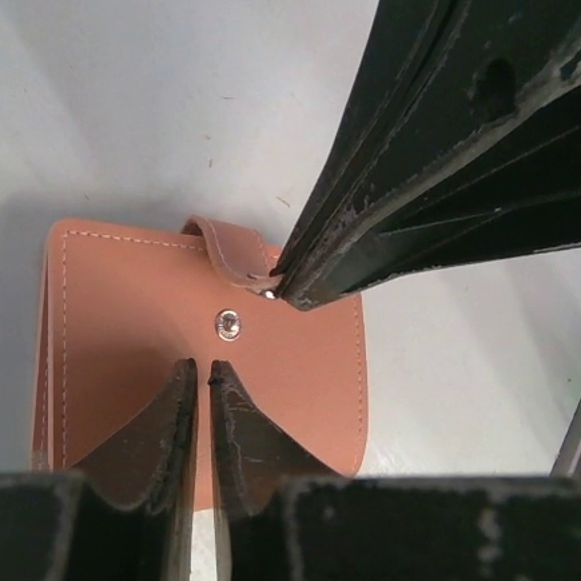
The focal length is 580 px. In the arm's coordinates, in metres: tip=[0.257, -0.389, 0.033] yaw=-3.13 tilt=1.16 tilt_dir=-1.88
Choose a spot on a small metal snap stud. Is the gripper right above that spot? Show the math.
Small metal snap stud: pixel (227, 322)
Spot straight below the gripper: (152, 375)
Offset right in the picture ≈ 0.010 m
Offset up in the picture ≈ 0.014 m
Picture right, in the arm's axes = (cos(yaw), sin(yaw)) = (cos(-3.13), sin(-3.13)) = (-1.000, -0.012)
Picture up, in the arm's axes = (-sin(yaw), cos(yaw)) = (0.012, -1.000)
Move = offset right * picture right + offset up * picture up = 0.010 * (-1.000, -0.012) + 0.014 * (0.012, -1.000) = (-0.010, -0.014) m
Goal = tip + move = (0.257, -0.389) + (-0.010, -0.014) = (0.247, -0.403) m
Distance to move = sqrt((-0.010)^2 + (-0.014)^2) = 0.017 m
Lined up (within 0.02 m)? 0.017 < 0.02, so yes
